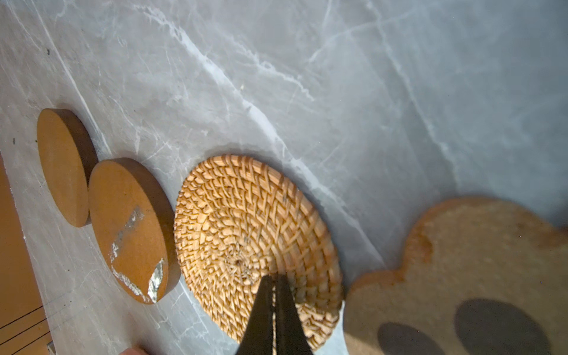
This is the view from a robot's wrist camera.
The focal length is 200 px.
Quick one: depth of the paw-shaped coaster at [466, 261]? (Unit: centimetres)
The paw-shaped coaster at [466, 261] is at a depth of 6.0 centimeters.
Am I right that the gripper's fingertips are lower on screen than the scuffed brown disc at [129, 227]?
Yes.
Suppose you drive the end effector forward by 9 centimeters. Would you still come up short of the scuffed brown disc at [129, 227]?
no
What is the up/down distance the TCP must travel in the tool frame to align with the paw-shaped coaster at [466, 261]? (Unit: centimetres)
The tool-frame vertical offset from the gripper line to the paw-shaped coaster at [466, 261] comes out to 3.8 centimeters up.
